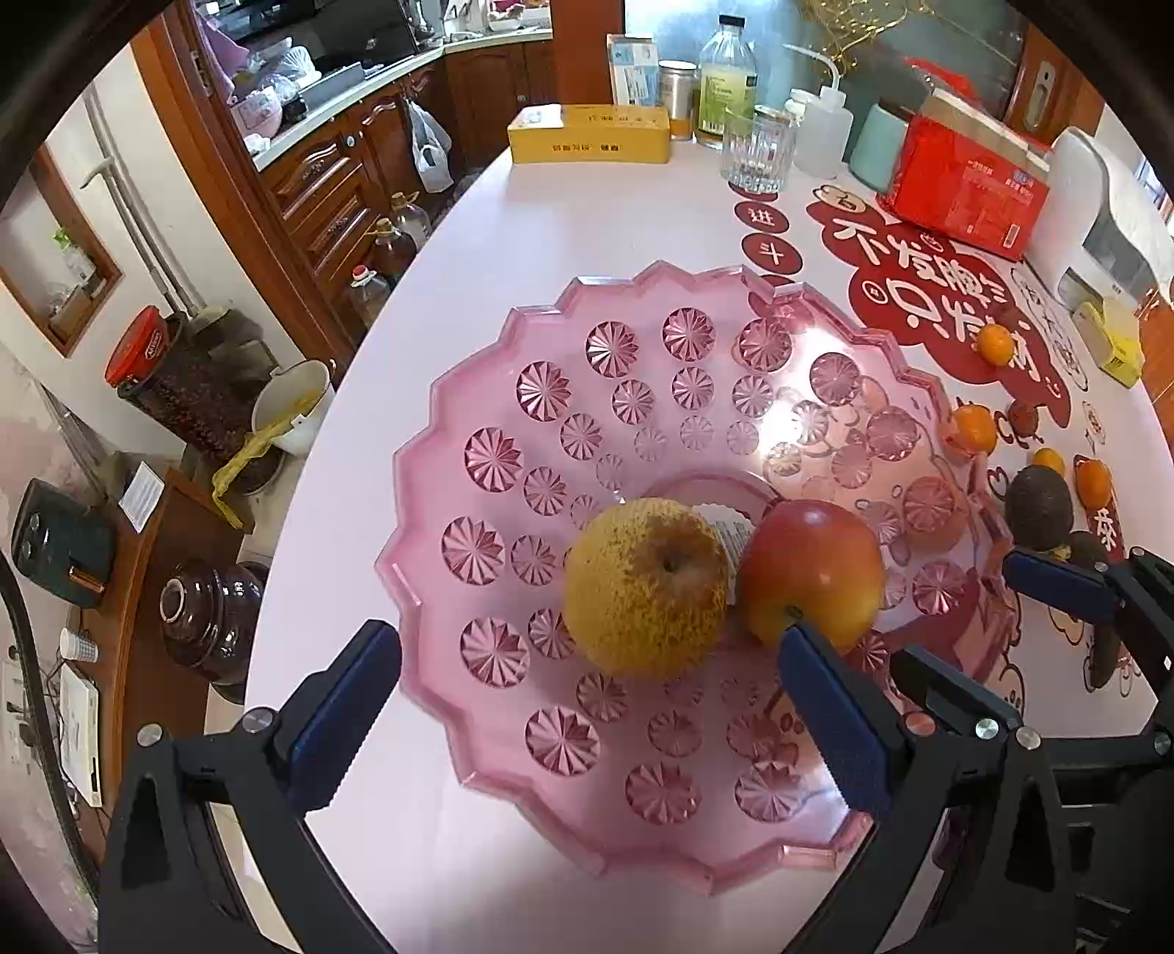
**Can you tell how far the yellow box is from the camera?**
It's about 383 mm away.

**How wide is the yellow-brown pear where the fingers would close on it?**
Around 61 mm across.

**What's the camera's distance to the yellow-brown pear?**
It's about 150 mm away.

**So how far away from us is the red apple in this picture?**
Depth: 158 mm.

